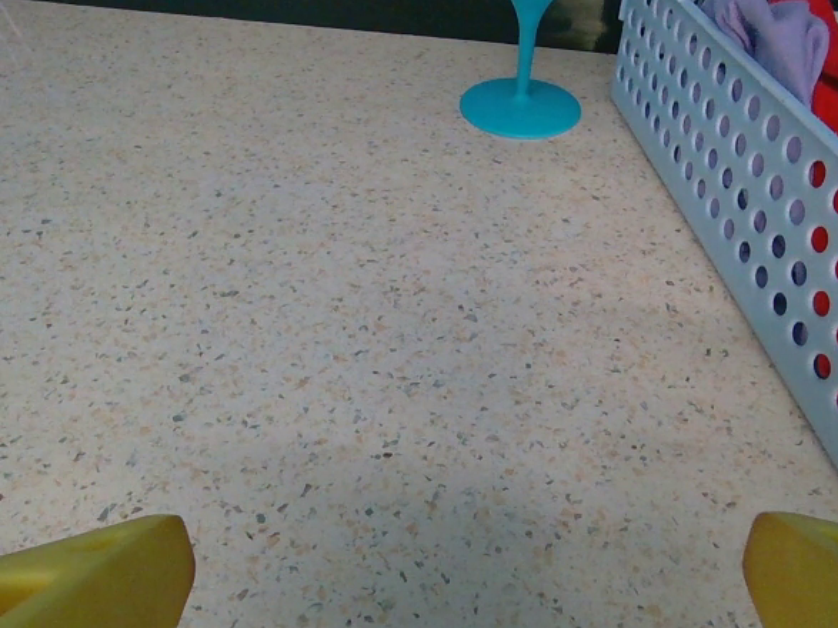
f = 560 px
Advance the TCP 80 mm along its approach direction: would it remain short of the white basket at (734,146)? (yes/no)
yes
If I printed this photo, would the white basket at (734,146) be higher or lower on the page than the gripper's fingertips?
The white basket at (734,146) is higher in the photo.
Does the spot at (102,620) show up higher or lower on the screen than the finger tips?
In the picture, the spot at (102,620) appears lower than the finger tips.
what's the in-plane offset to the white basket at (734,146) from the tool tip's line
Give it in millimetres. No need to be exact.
Move 108 mm right and 42 mm up.
